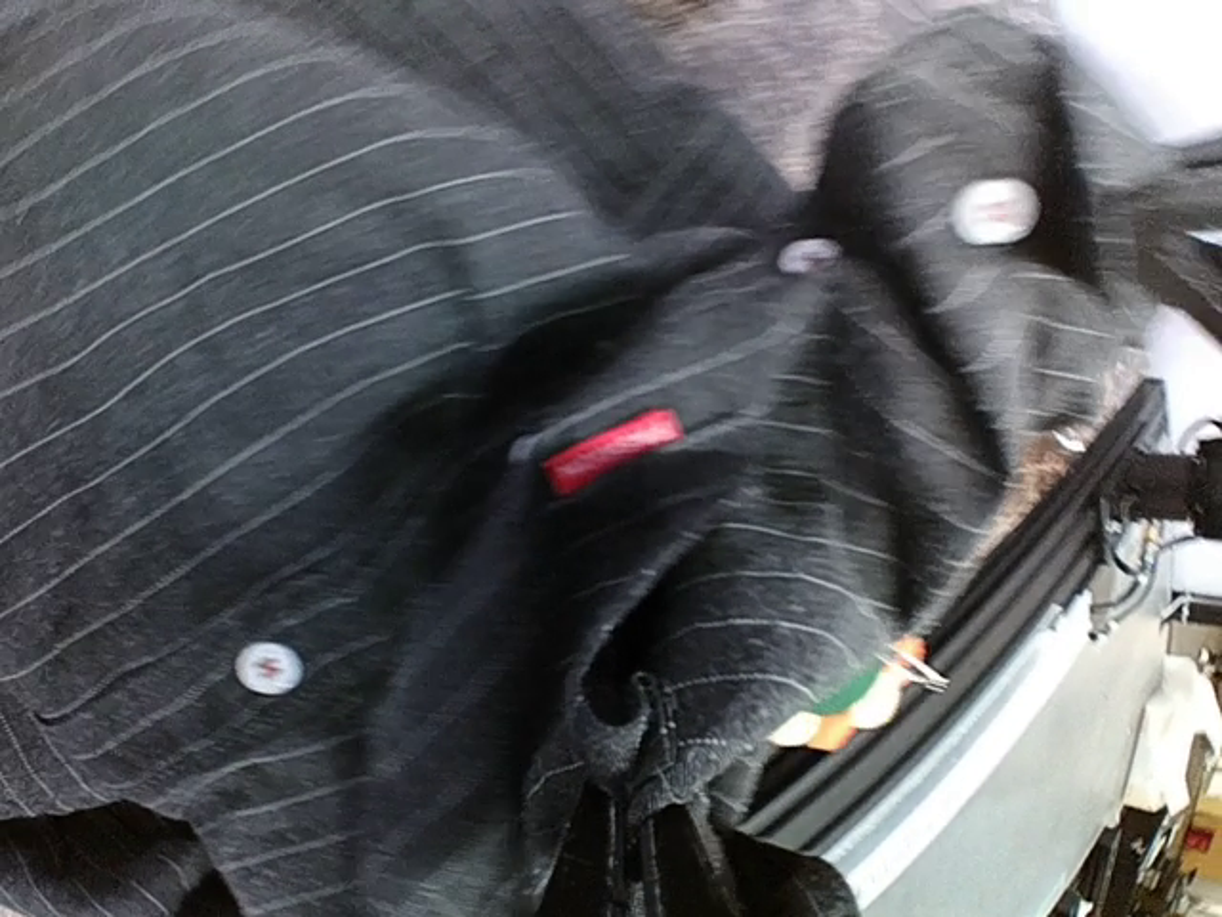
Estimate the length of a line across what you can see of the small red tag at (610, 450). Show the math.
Physical size ≈ 2.7 cm
Opposite edges: (548, 482), (676, 417)
Size in the image = √((676 - 548)² + (482 - 417)²) = 144 px
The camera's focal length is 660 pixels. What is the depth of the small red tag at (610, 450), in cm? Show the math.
Depth = focal length · physical size / size in the image = 660 · 2.7 / 144 = 12.4 cm
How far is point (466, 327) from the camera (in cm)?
12.8
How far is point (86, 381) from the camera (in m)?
0.096
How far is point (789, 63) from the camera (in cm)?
24.7
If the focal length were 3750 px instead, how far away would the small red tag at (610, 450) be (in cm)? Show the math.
Depth = focal length · physical size / size in the image = 3750 · 2.7 / 144 = 70.3 cm
